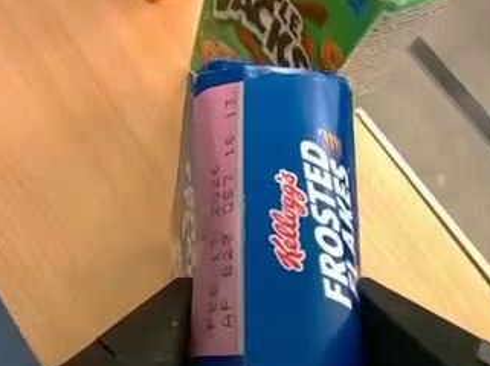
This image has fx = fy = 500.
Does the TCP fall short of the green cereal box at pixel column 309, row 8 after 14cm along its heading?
Nope
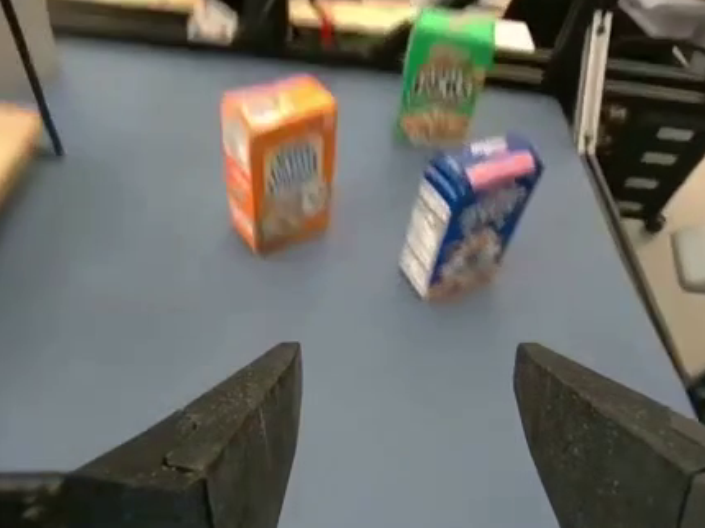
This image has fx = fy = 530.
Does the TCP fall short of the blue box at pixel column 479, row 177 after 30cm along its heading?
Nope
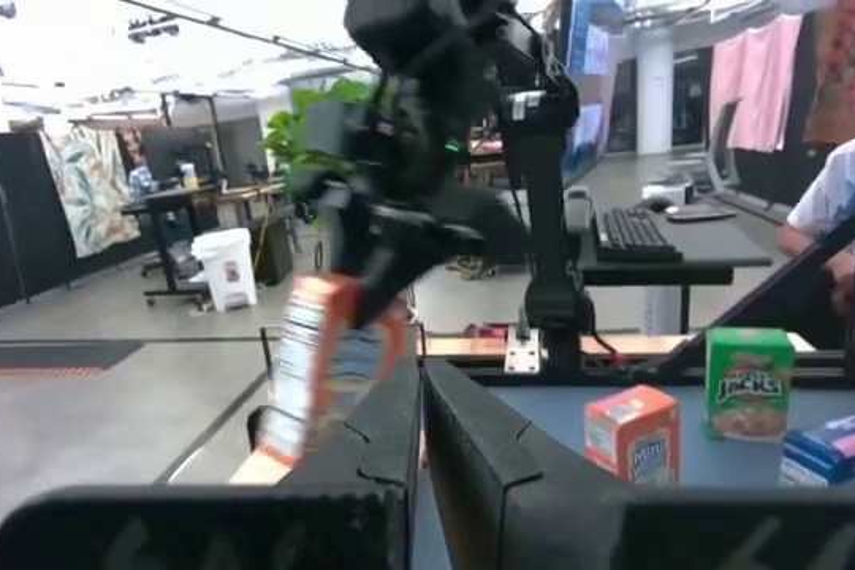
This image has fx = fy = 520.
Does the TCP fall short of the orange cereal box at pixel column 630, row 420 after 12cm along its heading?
Yep
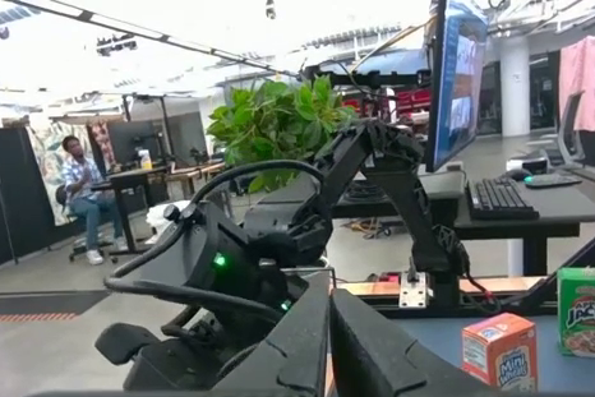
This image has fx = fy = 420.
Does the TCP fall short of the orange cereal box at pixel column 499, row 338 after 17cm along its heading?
Yep
